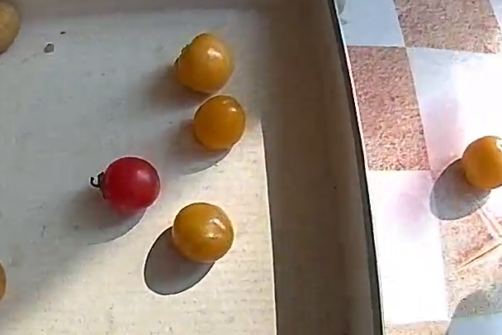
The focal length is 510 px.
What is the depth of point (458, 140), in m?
0.217
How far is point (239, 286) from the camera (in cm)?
20.2
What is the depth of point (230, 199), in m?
0.212
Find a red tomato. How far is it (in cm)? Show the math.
Location: (131, 184)
Endpoints: (106, 204), (153, 166)
Size in the image = √((153 − 106)² + (204 − 166)²) = 60 px
Actual size ≈ 2.4 cm
Depth = focal length × actual size ÷ size in the image = 510 × 2.4 ÷ 60 = 20.4 cm
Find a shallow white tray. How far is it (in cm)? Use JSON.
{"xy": [346, 145], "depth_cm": 19.4}
